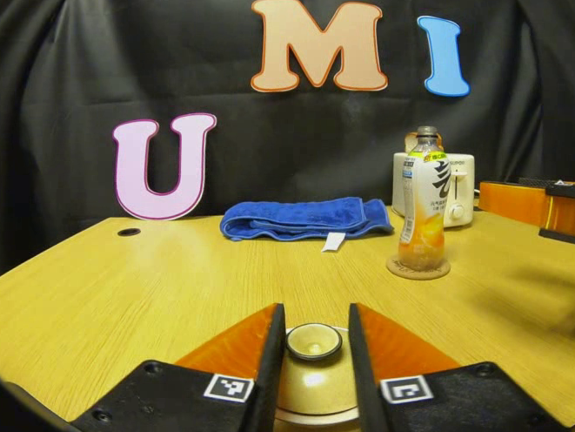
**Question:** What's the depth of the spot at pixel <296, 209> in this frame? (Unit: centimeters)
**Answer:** 59.4 centimeters

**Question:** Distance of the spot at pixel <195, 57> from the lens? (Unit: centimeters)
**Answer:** 58.0 centimeters

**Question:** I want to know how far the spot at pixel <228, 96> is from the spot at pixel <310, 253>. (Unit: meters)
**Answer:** 0.475 meters

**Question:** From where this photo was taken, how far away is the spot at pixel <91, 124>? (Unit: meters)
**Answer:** 0.595 meters

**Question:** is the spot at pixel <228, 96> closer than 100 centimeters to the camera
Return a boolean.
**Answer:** True

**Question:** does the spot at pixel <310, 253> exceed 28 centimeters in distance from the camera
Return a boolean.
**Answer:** True

